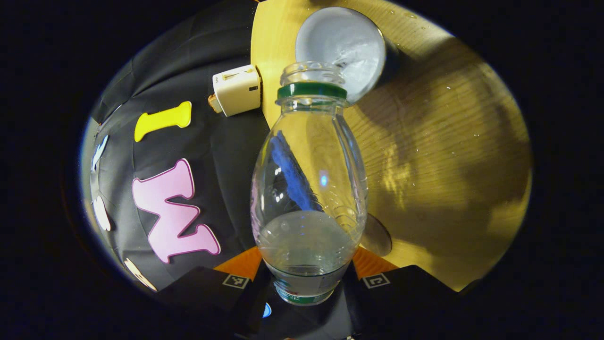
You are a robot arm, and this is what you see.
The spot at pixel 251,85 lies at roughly 0.384m from the camera.
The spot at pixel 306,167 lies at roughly 0.062m from the camera.
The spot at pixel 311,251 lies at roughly 0.067m from the camera.
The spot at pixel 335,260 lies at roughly 0.069m from the camera.
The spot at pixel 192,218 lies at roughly 0.345m from the camera.
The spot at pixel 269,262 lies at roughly 0.074m from the camera.
